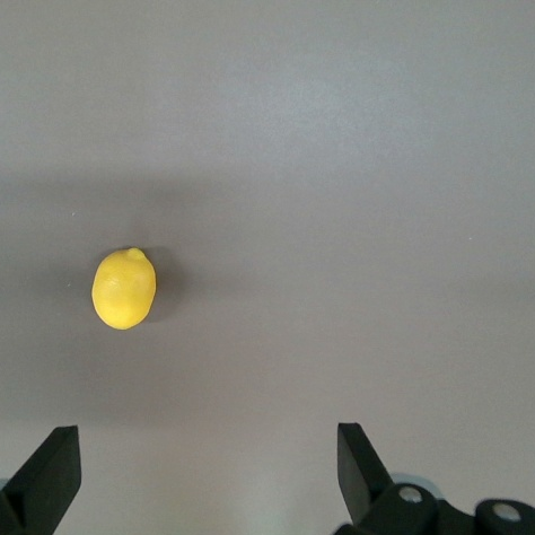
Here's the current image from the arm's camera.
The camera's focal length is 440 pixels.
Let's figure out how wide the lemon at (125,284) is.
I'd estimate 6.4 centimetres.
